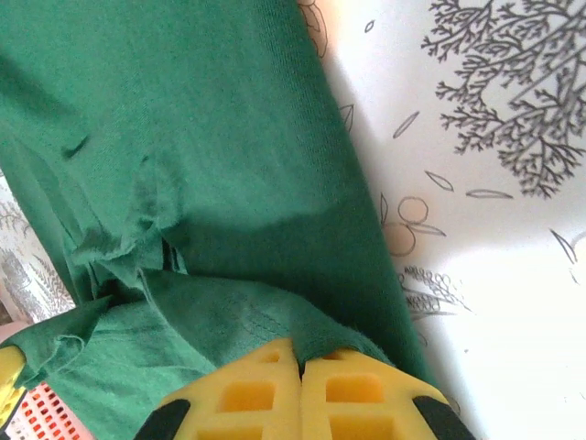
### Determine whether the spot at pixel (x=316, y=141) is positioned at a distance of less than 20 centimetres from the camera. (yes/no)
Yes.

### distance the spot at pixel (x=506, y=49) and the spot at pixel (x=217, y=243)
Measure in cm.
Approximately 11.6 centimetres.

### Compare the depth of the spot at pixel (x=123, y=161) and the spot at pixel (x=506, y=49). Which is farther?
The spot at pixel (x=123, y=161).

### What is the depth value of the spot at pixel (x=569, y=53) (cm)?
Approximately 6.9 centimetres.

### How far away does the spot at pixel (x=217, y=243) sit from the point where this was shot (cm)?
Approximately 14.9 centimetres.

